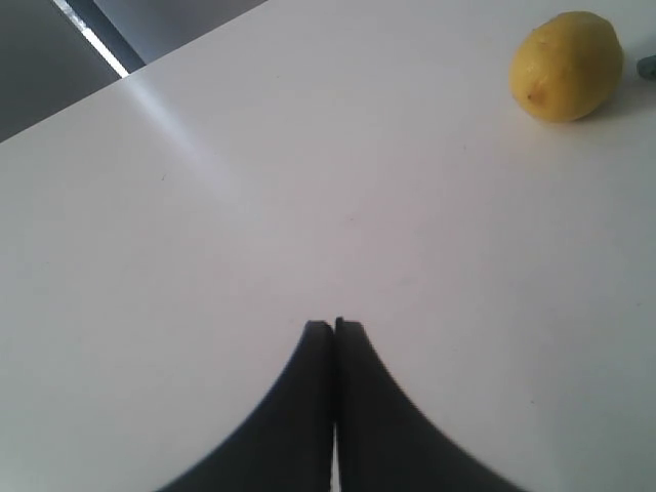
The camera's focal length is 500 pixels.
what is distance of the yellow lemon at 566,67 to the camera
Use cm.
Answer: 26.7 centimeters from the camera.
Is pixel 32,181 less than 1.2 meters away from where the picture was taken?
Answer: yes
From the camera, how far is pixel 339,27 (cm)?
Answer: Depth: 53.6 centimeters.
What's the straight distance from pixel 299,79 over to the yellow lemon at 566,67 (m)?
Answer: That's roughly 0.284 meters.
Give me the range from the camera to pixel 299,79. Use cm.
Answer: The depth is 49.9 centimeters.
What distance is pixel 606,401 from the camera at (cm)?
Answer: I'd estimate 19.8 centimeters.
